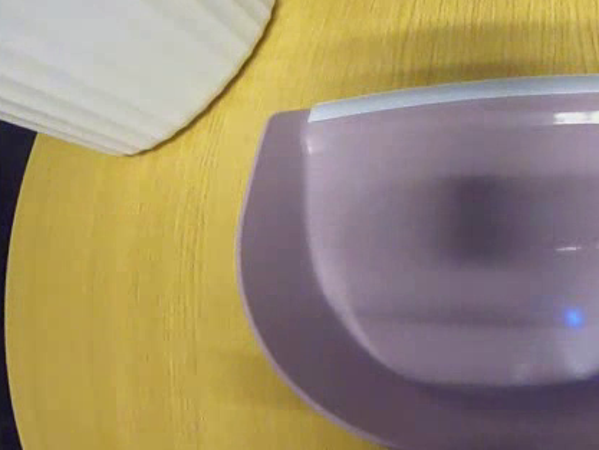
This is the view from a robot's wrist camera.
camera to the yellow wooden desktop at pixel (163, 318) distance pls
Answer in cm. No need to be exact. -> Roughly 24 centimetres
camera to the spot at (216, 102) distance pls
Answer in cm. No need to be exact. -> Roughly 27 centimetres
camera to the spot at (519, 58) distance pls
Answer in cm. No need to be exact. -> Roughly 18 centimetres
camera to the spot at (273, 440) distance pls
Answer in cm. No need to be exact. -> Roughly 19 centimetres
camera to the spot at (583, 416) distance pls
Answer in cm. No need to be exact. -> Roughly 10 centimetres
